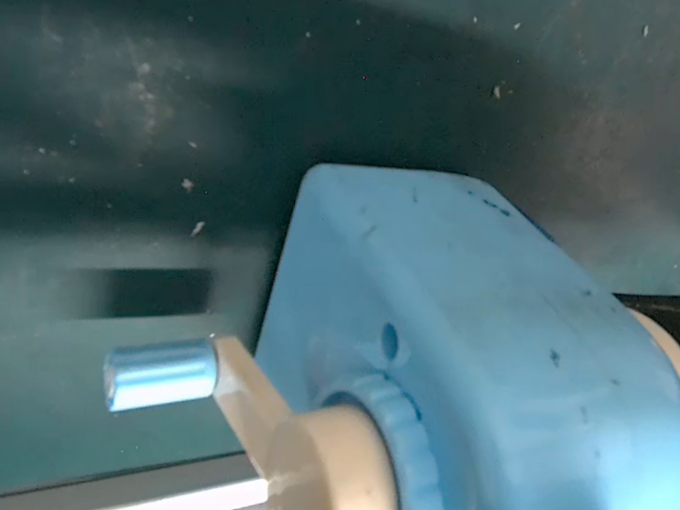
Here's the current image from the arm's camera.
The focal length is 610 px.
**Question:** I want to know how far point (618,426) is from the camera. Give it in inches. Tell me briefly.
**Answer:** Seen from the camera, point (618,426) lies at a depth of 3.5 in.

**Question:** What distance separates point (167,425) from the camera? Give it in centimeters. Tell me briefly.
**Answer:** Relative to the camera, point (167,425) sits at a depth of 15.5 cm.

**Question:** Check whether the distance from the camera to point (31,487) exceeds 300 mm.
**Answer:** No

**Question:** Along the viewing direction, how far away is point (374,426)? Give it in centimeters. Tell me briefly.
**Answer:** Relative to the camera, point (374,426) sits at a depth of 8.8 cm.

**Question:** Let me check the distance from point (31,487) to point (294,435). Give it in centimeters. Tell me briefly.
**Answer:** The straight-line distance between point (31,487) and point (294,435) is 8.8 cm.

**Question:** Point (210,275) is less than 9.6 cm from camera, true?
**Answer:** No

